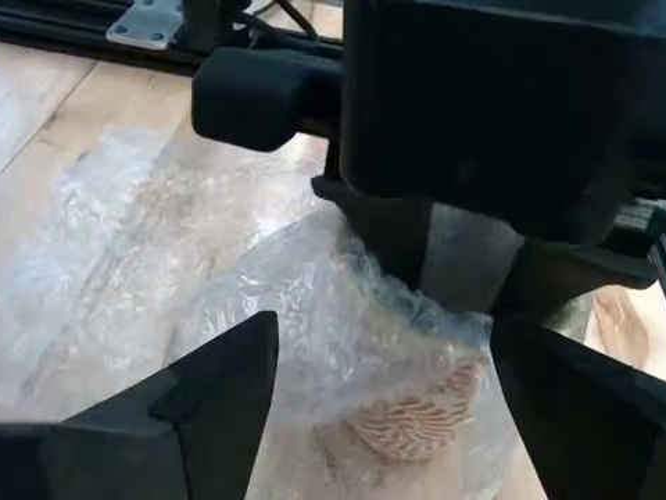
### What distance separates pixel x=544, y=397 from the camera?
~82 mm.

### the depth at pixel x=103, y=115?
~364 mm.

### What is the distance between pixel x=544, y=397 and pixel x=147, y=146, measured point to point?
~338 mm.

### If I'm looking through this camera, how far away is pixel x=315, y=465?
~217 mm.

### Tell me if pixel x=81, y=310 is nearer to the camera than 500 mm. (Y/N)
Y.

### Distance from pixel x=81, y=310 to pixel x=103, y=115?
~182 mm.

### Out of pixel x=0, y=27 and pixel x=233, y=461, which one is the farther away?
Pixel x=0, y=27.

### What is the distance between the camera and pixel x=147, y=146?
~347 mm.

